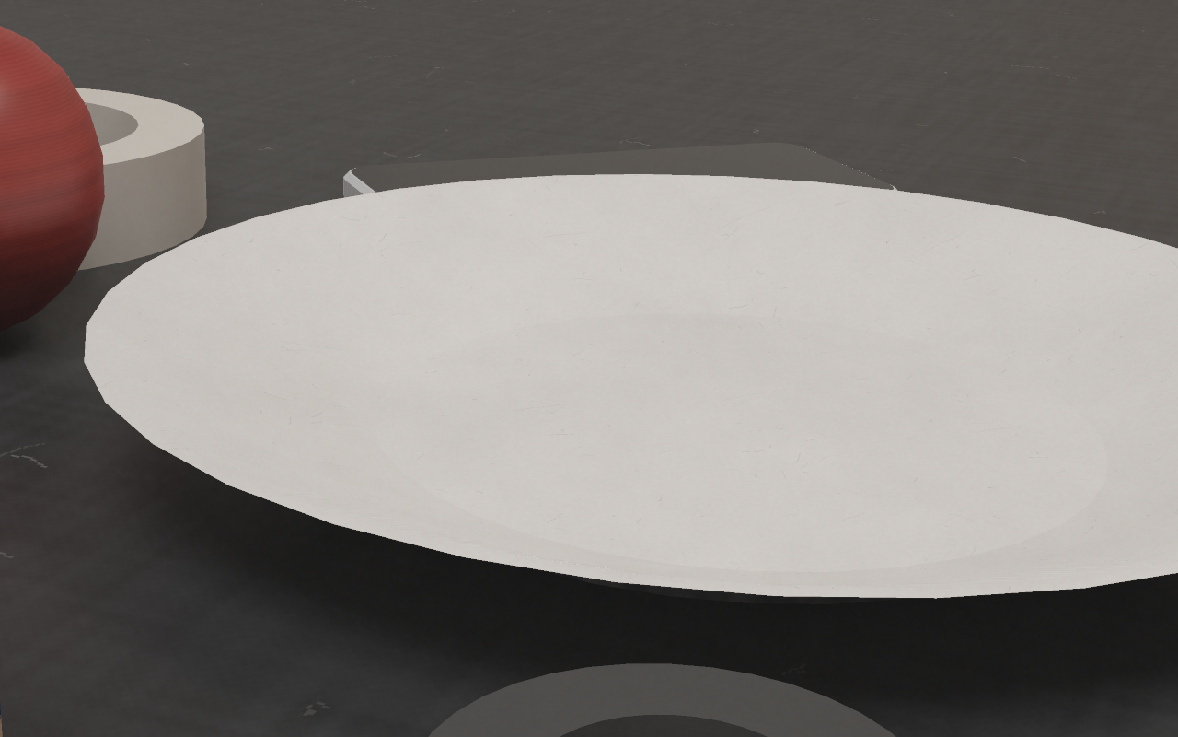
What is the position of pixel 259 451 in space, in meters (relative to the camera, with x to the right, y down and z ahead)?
(-0.052, 0.013, 0.307)

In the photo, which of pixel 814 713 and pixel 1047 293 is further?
pixel 1047 293

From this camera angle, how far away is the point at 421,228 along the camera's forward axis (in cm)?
43.0

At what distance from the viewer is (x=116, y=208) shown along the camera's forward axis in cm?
45.6

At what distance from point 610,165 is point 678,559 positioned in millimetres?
254

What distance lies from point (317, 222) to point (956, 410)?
142mm

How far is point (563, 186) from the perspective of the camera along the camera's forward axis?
0.455 meters

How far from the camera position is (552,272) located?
0.430 meters

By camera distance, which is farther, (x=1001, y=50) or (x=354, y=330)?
(x=1001, y=50)

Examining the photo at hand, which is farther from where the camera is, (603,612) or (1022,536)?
(1022,536)

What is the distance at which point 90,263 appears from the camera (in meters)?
0.454

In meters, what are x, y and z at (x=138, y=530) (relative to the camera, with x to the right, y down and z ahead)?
(-0.073, 0.026, 0.314)

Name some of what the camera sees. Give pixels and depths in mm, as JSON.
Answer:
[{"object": "plate", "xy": [679, 382], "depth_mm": 380}]

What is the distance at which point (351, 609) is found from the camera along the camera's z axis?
0.289 m

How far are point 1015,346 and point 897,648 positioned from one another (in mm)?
133

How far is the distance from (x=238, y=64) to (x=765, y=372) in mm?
380

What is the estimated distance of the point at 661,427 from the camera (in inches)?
14.01

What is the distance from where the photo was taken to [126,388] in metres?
0.311
